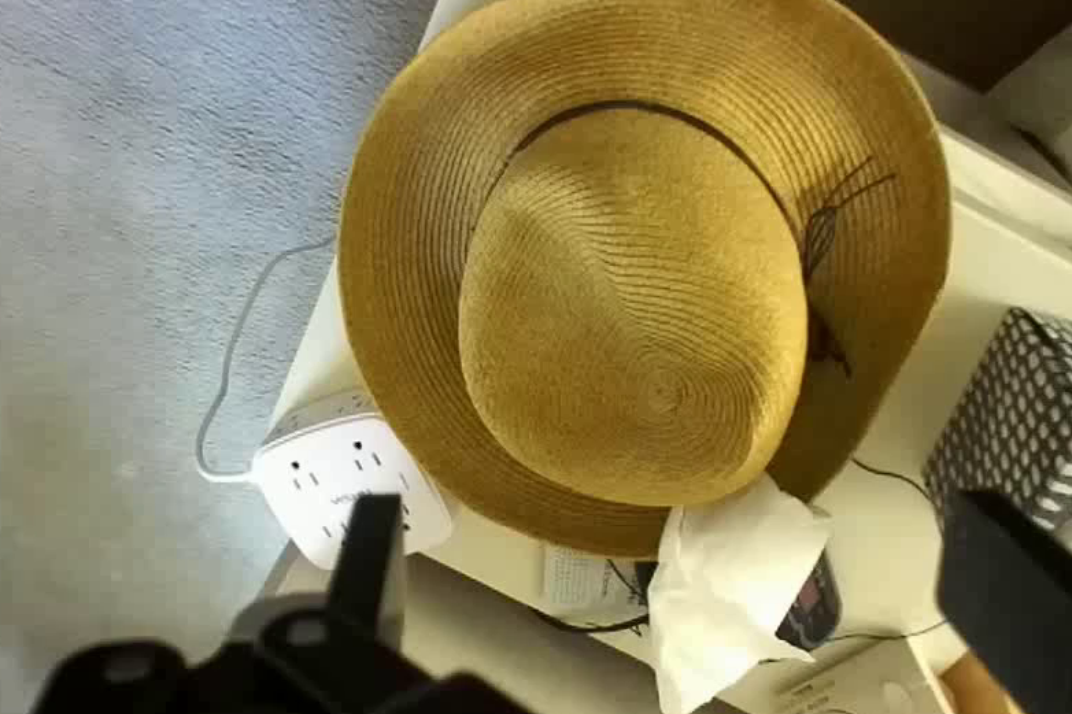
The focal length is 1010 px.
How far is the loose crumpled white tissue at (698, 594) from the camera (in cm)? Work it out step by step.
Actual size ≈ 7.4 cm
Endpoints: (648, 584), (786, 614)
Apparent size = sqrt((786 - 648)^2 + (614 - 584)^2) = 141 px
Distance from the camera = focal length * actual size / apparent size = 1010 * 7.4 / 141 = 53.0 cm
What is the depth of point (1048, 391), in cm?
45.1
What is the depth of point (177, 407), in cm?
147.3
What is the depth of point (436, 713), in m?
0.093
